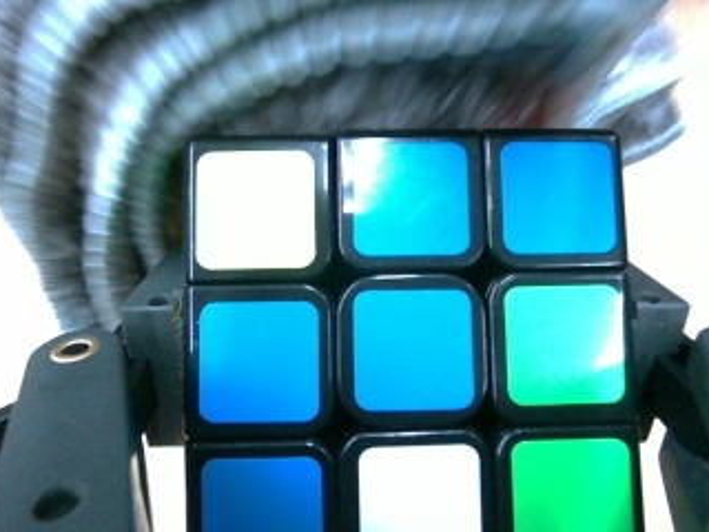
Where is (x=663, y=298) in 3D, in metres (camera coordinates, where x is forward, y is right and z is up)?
(0.076, 0.049, -0.005)

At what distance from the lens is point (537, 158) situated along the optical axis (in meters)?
0.071

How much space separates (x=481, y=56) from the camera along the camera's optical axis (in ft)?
0.271

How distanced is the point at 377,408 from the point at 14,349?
19.5cm

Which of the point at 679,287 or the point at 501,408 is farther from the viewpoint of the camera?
the point at 679,287

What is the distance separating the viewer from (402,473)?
0.071 meters

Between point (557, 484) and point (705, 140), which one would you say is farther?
point (705, 140)

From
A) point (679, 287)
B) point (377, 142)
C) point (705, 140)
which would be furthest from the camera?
point (705, 140)

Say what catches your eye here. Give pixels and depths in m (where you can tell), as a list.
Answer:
- colour-tiled puzzle cube (413, 357): 0.072 m
- cloth (216, 100)

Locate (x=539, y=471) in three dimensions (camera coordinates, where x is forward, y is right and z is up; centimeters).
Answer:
(7.1, 2.7, -3.0)

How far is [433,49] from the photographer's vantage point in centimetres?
8.0

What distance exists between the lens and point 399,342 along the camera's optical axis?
0.072 meters

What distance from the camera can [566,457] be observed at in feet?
0.232

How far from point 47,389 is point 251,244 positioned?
0.033m

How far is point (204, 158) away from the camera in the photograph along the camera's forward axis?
0.240ft

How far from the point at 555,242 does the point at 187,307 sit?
5.6 centimetres

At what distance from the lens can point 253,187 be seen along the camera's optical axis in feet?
0.237
